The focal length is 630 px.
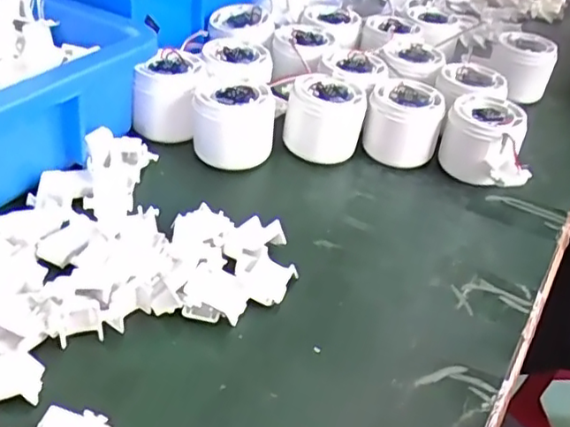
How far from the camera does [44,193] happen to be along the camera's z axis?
39.6 centimetres

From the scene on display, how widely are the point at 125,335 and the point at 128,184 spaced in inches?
4.64

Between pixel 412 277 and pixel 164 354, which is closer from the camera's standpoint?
pixel 164 354

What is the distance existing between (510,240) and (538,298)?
6.4 cm

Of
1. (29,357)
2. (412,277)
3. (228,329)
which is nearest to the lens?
(29,357)

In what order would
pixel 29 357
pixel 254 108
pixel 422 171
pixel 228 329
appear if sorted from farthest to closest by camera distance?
pixel 422 171 → pixel 254 108 → pixel 228 329 → pixel 29 357

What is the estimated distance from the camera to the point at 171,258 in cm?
35.8

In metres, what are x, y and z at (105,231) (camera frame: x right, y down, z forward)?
(-0.107, 0.011, 0.377)

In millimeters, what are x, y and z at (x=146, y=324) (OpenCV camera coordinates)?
(-75, 60, 342)

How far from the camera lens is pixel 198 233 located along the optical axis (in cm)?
37.5

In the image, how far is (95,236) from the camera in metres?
0.372

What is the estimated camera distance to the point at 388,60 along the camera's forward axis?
1.721ft

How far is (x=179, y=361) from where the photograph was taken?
1.066 ft

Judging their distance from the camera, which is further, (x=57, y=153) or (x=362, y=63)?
(x=362, y=63)

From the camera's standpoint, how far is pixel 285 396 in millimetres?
313

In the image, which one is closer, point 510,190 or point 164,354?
point 164,354

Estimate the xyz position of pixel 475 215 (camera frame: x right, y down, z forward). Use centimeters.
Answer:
(13.8, 0.2, 45.0)

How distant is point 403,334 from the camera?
0.351 meters

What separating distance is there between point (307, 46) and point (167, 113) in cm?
13.3

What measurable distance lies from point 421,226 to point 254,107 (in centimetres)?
14.3

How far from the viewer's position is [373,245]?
0.403 meters

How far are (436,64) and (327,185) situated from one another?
0.163 m

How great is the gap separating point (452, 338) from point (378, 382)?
53mm
